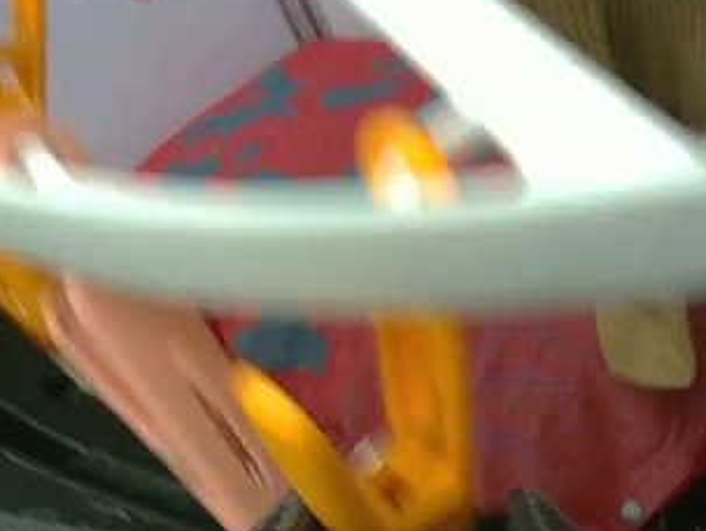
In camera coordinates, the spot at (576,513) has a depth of 47.5 cm.
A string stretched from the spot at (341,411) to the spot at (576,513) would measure 16.7 cm.
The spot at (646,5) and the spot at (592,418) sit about 22.1 cm from each other.
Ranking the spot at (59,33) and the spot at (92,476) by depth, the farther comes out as the spot at (59,33).
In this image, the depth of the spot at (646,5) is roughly 34.9 cm.
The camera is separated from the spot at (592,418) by 47.8 cm.
